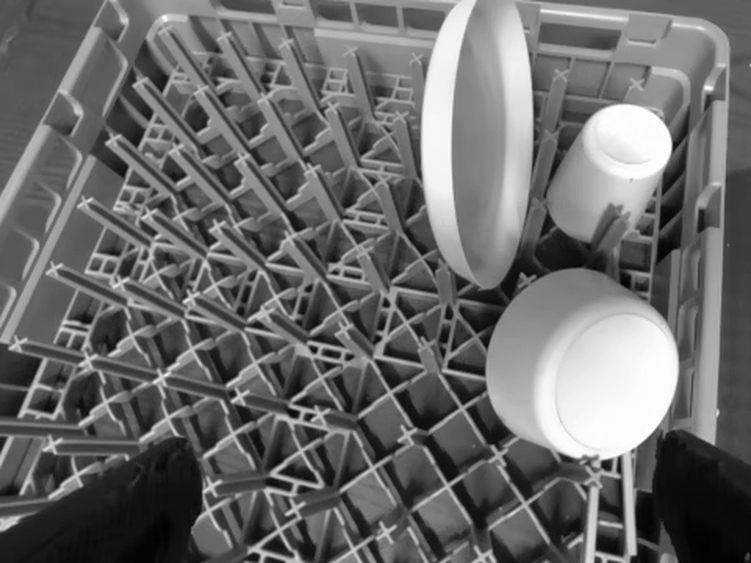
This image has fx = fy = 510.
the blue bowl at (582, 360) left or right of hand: Right
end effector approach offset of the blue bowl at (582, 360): 15.7cm
